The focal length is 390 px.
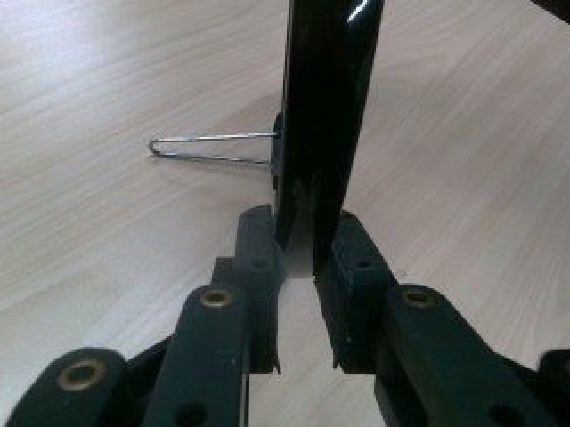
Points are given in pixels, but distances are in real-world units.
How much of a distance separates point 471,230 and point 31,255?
0.806ft

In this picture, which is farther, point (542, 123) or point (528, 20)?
point (528, 20)

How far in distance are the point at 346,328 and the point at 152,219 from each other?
0.14m

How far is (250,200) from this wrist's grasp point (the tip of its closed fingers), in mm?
107

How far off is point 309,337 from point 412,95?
207 mm

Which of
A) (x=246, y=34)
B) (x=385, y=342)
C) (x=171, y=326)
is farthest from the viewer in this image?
(x=246, y=34)

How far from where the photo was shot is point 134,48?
254mm

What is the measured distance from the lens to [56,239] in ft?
0.59

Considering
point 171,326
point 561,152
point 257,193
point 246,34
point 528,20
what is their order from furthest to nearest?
point 528,20 → point 561,152 → point 246,34 → point 257,193 → point 171,326

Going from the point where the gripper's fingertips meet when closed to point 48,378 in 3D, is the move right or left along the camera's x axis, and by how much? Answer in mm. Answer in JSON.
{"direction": "left", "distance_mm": 37}

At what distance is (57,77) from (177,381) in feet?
0.78

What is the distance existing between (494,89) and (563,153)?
7.3 cm

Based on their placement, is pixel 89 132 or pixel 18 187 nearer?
pixel 18 187

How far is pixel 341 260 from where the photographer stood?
0.272ft

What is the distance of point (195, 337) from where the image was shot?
2.44 inches

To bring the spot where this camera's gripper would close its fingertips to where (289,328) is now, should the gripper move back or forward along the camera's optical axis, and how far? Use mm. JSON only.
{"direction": "forward", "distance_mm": 73}

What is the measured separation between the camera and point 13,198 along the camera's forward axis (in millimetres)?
183

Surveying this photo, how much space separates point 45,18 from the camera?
24.8 centimetres

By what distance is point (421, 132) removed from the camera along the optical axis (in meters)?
0.28

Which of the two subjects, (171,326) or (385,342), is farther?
(171,326)

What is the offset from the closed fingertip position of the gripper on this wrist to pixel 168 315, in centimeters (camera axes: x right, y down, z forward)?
(-5.6, 4.0, 6.1)

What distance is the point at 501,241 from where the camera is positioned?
249mm

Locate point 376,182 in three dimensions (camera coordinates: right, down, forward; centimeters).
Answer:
(5.7, -2.0, 24.8)

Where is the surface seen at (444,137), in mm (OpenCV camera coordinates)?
(114, -54, 286)

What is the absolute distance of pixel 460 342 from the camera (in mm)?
62

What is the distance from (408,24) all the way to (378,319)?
346mm

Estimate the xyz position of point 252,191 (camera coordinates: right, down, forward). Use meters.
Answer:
(-0.019, -0.013, 0.221)
